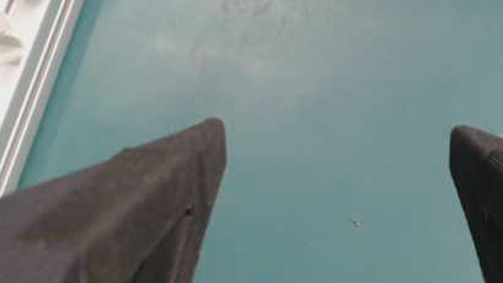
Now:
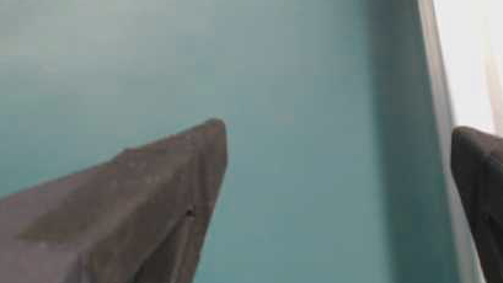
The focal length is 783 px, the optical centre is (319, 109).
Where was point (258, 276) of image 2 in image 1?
out of view
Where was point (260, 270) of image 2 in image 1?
out of view
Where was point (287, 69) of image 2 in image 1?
out of view
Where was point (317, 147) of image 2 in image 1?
out of view
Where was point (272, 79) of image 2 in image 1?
out of view
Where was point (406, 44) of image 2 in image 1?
out of view
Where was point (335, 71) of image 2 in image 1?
out of view
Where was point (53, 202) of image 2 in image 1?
on the gripper
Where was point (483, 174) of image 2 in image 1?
on the gripper
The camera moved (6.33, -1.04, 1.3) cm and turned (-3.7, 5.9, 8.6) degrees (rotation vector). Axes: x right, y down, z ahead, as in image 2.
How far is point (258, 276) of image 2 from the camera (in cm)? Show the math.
Match in image 1: out of view, so can't triangulate
Depth by eye ~ 26.0 cm
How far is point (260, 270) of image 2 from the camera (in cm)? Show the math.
Match in image 1: out of view, so can't triangulate
Depth by eye ~ 26.1 cm
